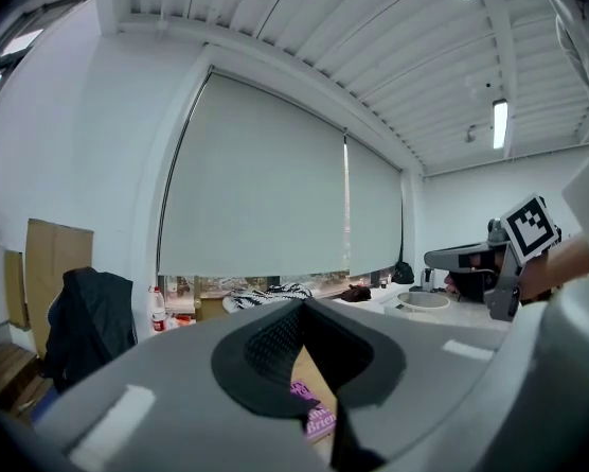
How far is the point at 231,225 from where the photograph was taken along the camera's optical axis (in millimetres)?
1139

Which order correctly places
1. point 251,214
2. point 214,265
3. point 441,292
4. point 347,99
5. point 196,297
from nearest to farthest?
point 196,297 < point 214,265 < point 251,214 < point 347,99 < point 441,292

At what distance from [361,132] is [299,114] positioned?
1005 millimetres

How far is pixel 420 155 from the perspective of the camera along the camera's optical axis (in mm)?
2529

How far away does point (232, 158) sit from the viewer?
1124mm

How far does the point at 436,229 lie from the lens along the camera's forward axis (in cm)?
288.2

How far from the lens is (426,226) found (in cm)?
297.0

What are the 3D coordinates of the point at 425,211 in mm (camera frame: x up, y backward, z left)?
(505, -2977, -2978)

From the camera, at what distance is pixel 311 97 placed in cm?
137.7

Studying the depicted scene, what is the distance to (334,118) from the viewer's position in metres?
1.659

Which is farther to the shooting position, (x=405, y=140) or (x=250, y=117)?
(x=405, y=140)

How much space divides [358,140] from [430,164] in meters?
2.382

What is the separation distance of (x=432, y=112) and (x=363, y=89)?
3.690 feet

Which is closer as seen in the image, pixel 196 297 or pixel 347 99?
pixel 196 297

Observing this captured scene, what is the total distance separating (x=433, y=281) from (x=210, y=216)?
3.975m

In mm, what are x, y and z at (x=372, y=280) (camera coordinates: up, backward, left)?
(-704, -2282, -1189)

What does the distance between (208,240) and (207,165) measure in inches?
21.32

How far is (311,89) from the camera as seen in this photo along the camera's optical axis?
4.232 ft

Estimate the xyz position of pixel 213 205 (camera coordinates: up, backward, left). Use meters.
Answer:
(0.213, -1.069, 0.583)

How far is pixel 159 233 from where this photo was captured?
88.3 cm

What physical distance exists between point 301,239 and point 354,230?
2.513 feet

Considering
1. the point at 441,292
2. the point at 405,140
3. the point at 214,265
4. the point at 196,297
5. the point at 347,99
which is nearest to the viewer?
the point at 196,297
